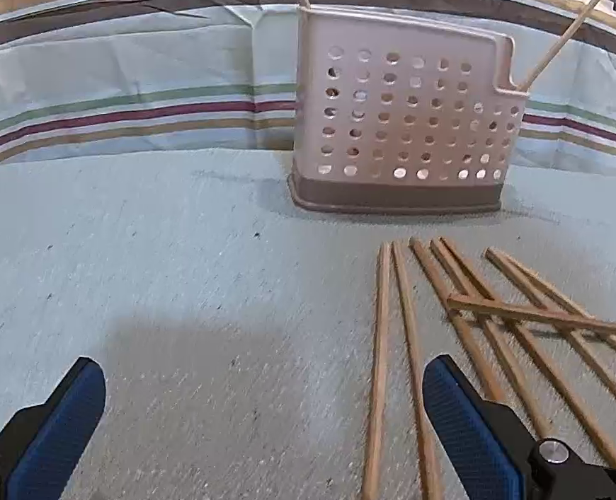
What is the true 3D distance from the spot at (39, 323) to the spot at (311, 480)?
I get 16.2 cm.
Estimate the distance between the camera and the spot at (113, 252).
It's roughly 25.8 cm from the lens.
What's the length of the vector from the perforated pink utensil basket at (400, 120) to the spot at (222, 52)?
~25.2 cm
